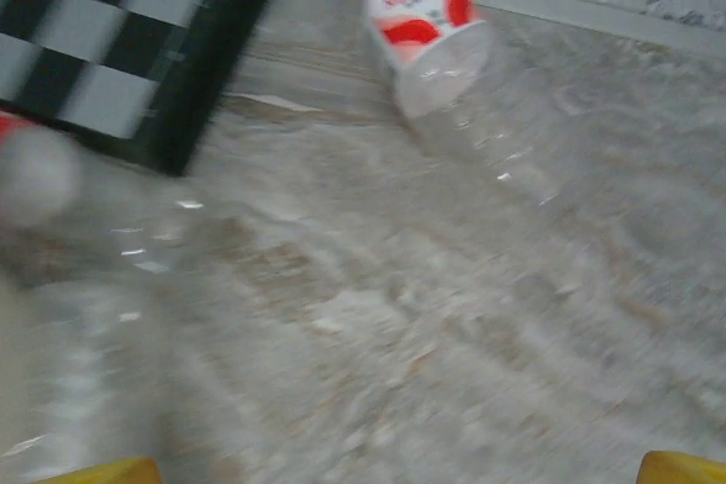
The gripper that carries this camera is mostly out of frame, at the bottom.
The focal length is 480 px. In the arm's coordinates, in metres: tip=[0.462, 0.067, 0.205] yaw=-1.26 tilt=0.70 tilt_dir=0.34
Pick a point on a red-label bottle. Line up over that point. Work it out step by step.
Red-label bottle: pixel (425, 42)
Where the gripper would land: (409, 443)
Offset right in the picture ≈ 0.016 m
Offset up in the picture ≈ 0.207 m
Picture right, in the arm's axes = (cos(yaw), sin(yaw)) = (cos(-1.26), sin(-1.26)) = (0.306, -0.952)
Picture up, in the arm's axes = (-sin(yaw), cos(yaw)) = (0.952, 0.306)
Move = offset right × picture right + offset up × picture up = 0.016 × (0.306, -0.952) + 0.207 × (0.952, 0.306) = (0.202, 0.048) m
Goal = tip + move = (0.462, 0.067) + (0.202, 0.048) = (0.664, 0.115) m
Length of the move = √(0.202² + 0.048²) = 0.208 m
Lined up before moving (within 0.02 m)? 0.208 ≥ 0.02, so no
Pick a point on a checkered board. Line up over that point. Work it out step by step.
Checkered board: pixel (124, 74)
Where the gripper would land: (409, 443)
Offset right in the picture ≈ -0.162 m
Offset up in the picture ≈ 0.214 m
Picture right, in the arm's axes = (cos(yaw), sin(yaw)) = (cos(-1.26), sin(-1.26)) = (0.306, -0.952)
Picture up, in the arm's axes = (-sin(yaw), cos(yaw)) = (0.952, 0.306)
Move = offset right × picture right + offset up × picture up = -0.162 × (0.306, -0.952) + 0.214 × (0.952, 0.306) = (0.154, 0.220) m
Goal = tip + move = (0.462, 0.067) + (0.154, 0.220) = (0.616, 0.287) m
Length of the move = √(0.154² + 0.220²) = 0.269 m
Lined up before moving (within 0.02 m)? 0.269 ≥ 0.02, so no
